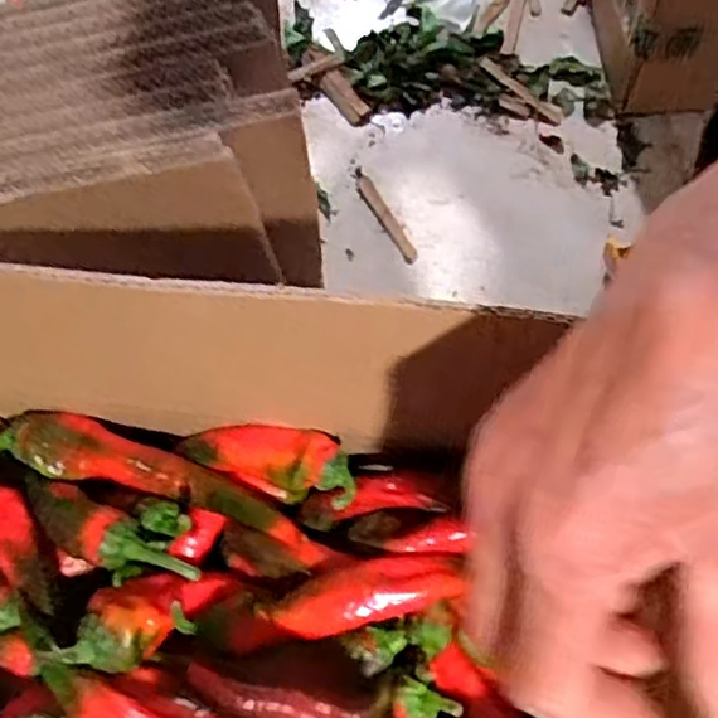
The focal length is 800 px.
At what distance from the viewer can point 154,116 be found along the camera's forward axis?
332 millimetres

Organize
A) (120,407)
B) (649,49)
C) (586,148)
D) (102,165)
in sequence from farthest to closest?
(586,148) → (649,49) → (120,407) → (102,165)

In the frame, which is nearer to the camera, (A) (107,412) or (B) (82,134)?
(B) (82,134)

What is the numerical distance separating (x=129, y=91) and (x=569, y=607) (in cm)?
27.1

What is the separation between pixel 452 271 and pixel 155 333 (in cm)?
42.7

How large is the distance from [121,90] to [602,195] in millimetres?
489

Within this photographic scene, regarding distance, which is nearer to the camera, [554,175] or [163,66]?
[163,66]

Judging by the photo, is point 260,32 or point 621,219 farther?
point 621,219

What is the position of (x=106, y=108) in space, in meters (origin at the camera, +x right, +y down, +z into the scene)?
(-0.105, -0.104, 0.333)

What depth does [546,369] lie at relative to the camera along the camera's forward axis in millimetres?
205

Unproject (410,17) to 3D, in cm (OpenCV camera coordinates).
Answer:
(4.9, -32.8, 76.8)

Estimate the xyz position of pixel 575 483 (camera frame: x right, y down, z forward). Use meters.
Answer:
(0.049, 0.028, 0.180)

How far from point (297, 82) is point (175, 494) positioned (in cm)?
51.7

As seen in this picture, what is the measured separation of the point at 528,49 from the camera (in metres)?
0.751

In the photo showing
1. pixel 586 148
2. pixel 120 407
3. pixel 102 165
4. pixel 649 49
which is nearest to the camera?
pixel 102 165

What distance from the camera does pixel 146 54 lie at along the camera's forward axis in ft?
1.133

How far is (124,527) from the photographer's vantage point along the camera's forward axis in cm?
32.3

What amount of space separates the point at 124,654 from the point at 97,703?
1.9cm

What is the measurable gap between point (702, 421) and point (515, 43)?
0.657m

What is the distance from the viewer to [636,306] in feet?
0.633

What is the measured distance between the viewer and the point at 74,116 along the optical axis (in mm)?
331

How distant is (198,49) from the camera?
1.136ft

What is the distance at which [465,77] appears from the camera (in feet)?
2.406
